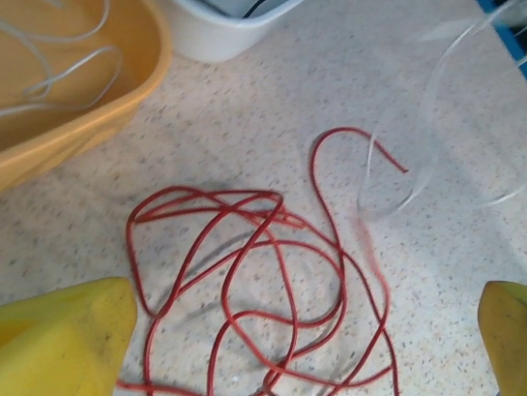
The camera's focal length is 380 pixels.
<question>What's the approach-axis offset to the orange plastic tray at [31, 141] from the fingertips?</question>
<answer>approx. 3.1 inches</answer>
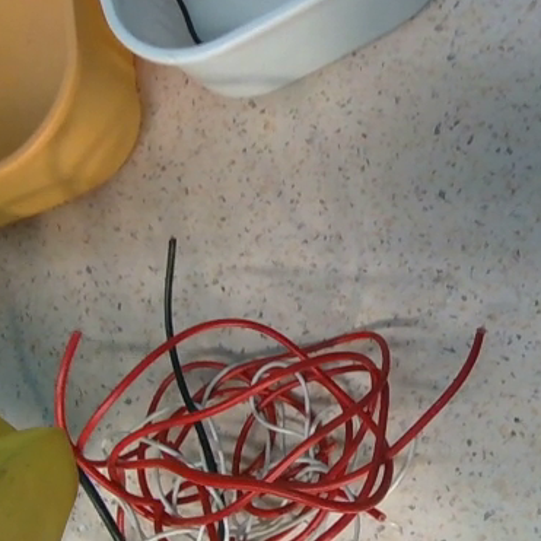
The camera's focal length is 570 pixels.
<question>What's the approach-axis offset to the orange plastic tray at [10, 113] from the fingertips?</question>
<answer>approx. 10.6 inches</answer>
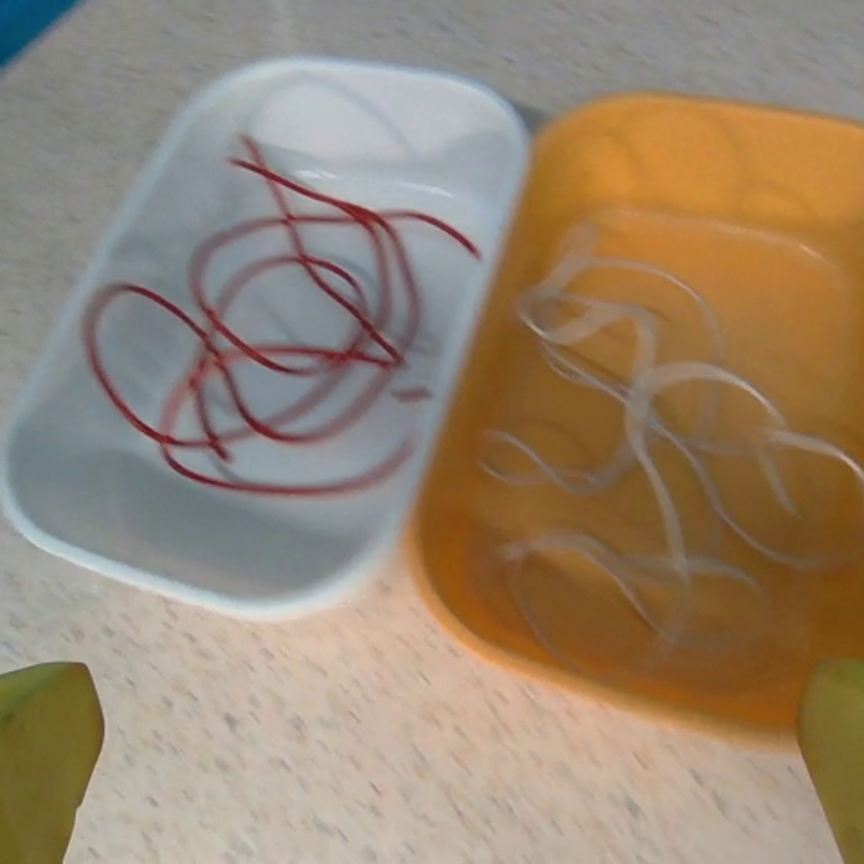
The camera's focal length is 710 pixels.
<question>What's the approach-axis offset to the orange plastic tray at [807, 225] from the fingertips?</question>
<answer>approx. 10.2 inches</answer>
